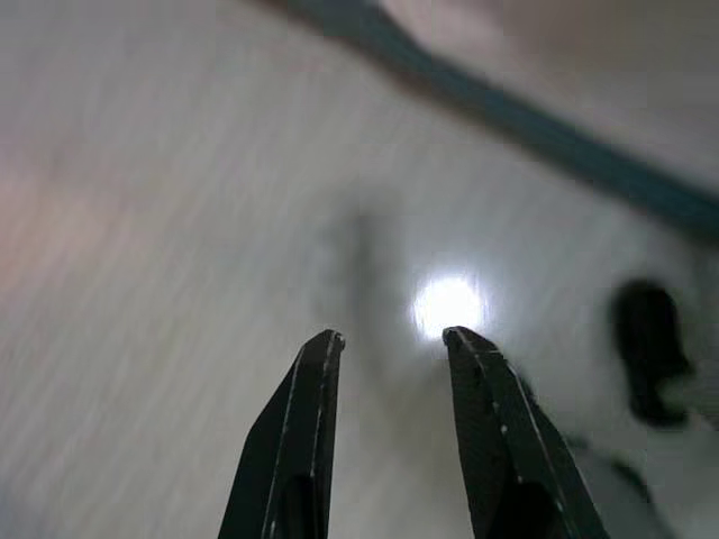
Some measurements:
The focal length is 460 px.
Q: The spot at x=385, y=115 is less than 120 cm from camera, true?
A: Yes
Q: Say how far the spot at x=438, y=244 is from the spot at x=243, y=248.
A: Looks like 26.2 cm.
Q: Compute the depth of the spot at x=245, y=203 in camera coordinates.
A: The camera is 62.6 cm from the spot at x=245, y=203.
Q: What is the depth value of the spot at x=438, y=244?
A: The depth is 59.9 cm.
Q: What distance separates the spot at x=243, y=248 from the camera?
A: About 61.9 cm from the camera.
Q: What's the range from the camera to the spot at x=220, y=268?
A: Approximately 61.9 cm.
